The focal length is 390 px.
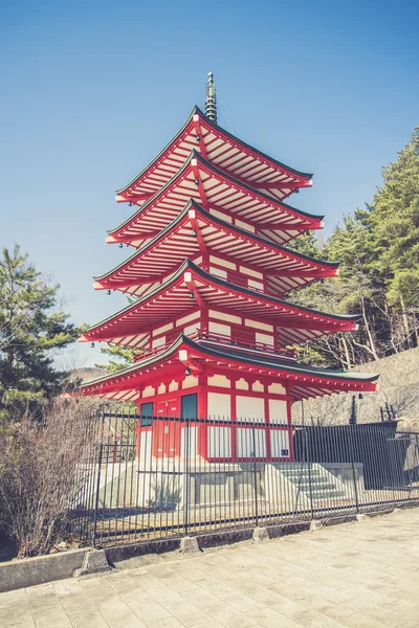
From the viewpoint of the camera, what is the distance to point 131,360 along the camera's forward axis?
109 feet

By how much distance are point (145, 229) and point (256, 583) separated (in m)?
16.4

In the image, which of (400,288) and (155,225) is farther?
(400,288)

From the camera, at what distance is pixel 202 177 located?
53.1ft

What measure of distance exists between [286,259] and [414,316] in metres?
22.2

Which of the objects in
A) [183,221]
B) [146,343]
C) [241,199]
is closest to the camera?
[183,221]

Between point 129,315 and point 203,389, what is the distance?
5.06 meters

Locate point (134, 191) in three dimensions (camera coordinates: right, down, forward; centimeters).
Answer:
(-387, -636, 2041)

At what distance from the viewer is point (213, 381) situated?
48.2 feet

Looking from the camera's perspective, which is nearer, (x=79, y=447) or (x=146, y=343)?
(x=79, y=447)

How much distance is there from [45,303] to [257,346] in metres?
11.5

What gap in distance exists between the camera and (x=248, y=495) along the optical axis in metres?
12.4

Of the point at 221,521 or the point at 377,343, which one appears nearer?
the point at 221,521

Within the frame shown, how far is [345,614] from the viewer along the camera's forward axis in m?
4.80

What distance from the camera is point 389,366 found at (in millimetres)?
26484

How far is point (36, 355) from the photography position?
19234 mm

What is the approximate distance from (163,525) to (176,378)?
23.1ft

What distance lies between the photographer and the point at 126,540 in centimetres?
762

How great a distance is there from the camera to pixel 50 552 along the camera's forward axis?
23.1 feet

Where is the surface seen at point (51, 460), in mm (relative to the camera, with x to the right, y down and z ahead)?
(-3005, 2785, 7523)

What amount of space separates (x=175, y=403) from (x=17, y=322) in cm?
934

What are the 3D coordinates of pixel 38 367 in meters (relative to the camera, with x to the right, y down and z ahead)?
(-8.16, 2.57, 18.81)

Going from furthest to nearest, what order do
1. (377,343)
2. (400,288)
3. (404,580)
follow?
(377,343)
(400,288)
(404,580)
